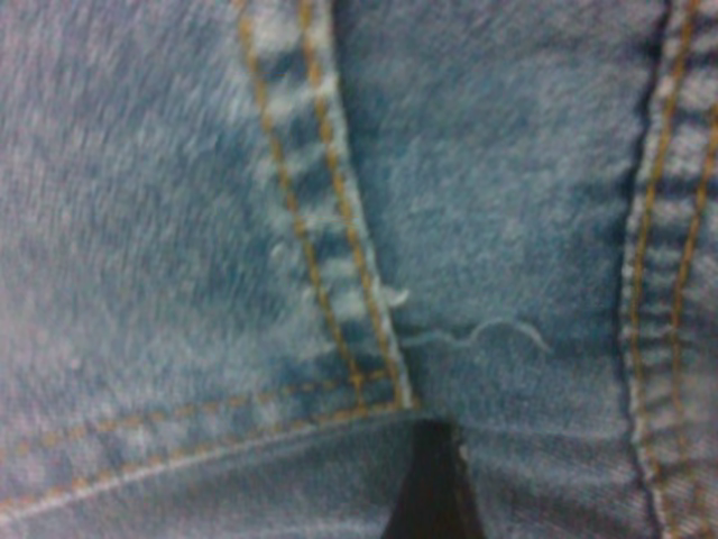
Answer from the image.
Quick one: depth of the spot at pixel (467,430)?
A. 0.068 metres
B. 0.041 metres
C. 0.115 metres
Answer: C.
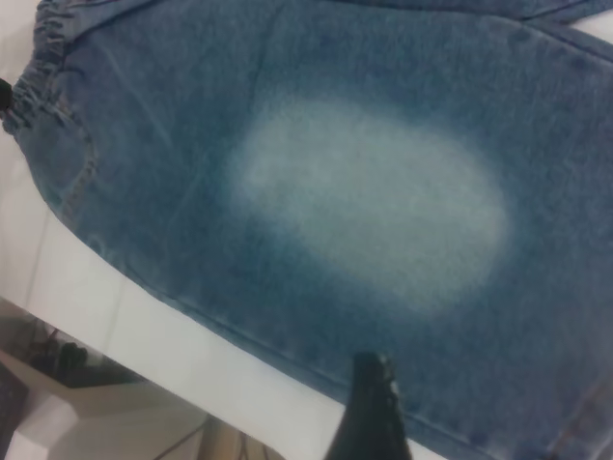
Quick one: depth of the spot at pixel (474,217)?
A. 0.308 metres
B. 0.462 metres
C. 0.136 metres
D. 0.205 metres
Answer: A.
